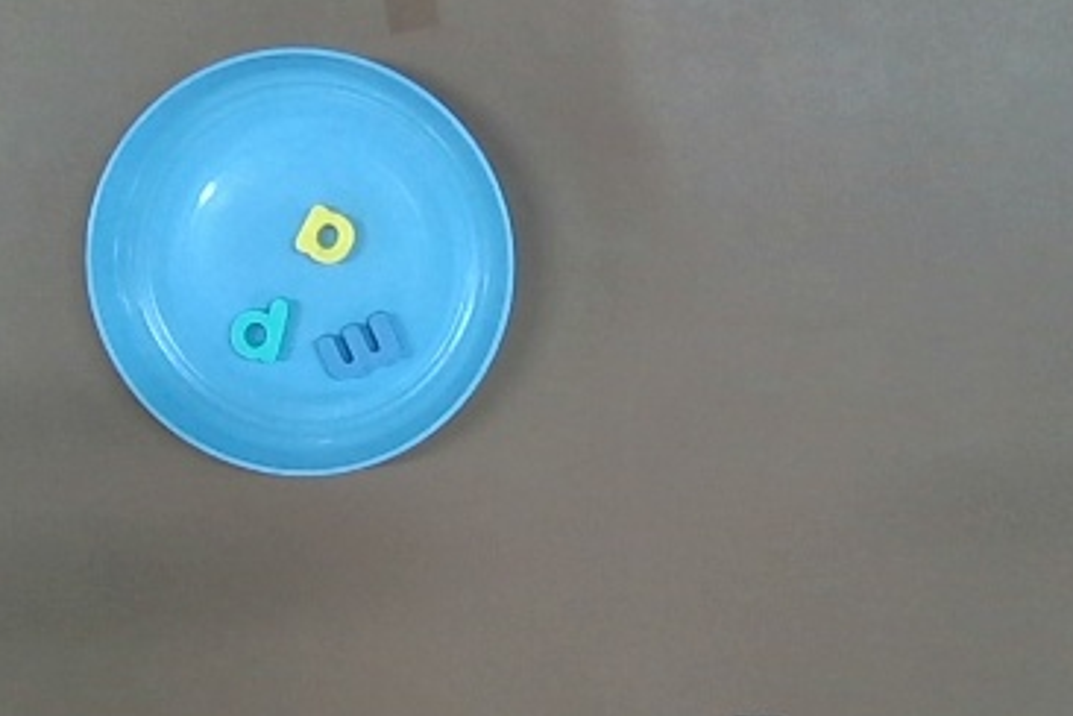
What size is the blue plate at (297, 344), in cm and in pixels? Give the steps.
Physical size ≈ 19.8 cm
Edge pixels: (301, 48), (301, 473)
Size in pixels = 473 - 48 = 425 px
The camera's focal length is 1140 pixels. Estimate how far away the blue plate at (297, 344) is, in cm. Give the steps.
Distance = focal length * physical size / size in pixels = 1140 * 19.8 / 425 = 53.1 cm
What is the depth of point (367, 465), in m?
0.534
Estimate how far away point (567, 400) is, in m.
0.555
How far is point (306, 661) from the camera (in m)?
0.573
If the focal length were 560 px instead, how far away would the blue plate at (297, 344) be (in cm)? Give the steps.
Distance = focal length * physical size / size in pixels = 560 * 19.8 / 425 = 26.1 cm
